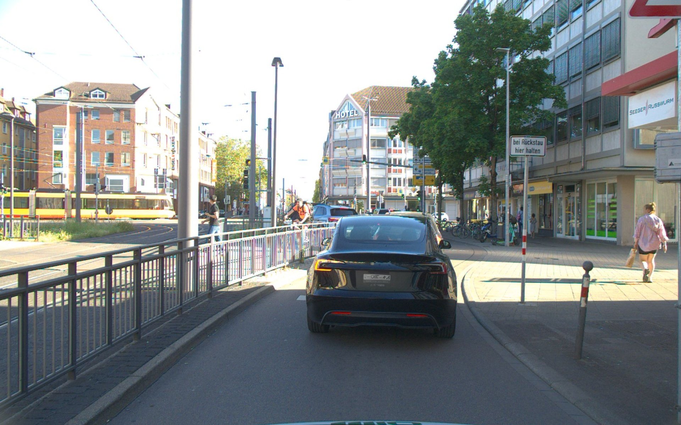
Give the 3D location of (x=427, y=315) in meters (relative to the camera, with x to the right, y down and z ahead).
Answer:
(0.91, 1.13, 6.35)

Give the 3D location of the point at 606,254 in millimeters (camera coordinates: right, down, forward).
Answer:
(9621, 1598, 21182)

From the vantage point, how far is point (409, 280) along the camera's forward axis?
6.35 metres

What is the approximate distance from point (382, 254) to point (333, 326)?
3.23ft

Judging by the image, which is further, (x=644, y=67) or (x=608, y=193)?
(x=608, y=193)

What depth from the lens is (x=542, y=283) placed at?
12.1m

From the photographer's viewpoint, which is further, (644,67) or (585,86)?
(585,86)

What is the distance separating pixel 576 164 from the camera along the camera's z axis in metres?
30.4

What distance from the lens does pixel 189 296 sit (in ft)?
25.1

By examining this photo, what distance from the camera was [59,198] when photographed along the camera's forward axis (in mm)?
66626

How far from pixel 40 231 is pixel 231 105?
10.9m

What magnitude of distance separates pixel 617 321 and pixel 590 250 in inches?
645

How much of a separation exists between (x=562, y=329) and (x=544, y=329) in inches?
8.4

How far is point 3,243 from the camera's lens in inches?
818

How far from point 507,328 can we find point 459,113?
74.6 feet

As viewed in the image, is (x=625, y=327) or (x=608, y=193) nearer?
(x=625, y=327)

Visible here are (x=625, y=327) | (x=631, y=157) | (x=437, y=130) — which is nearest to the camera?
(x=625, y=327)

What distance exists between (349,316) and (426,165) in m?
43.7

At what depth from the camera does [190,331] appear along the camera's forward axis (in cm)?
653

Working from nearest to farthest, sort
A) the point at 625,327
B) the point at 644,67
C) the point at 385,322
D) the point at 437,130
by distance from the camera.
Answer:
the point at 385,322, the point at 625,327, the point at 644,67, the point at 437,130

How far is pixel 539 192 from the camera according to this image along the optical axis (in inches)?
1232

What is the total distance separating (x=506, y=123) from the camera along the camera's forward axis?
27059mm

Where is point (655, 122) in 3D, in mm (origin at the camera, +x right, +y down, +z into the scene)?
(4782, -1279, 8859)
